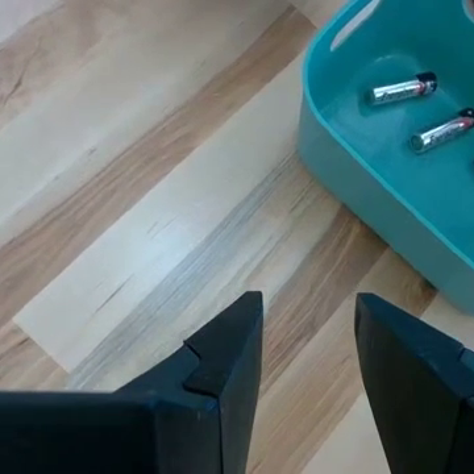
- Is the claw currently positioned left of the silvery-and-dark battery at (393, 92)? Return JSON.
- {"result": true}
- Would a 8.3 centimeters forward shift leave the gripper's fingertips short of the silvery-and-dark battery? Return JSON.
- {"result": true}
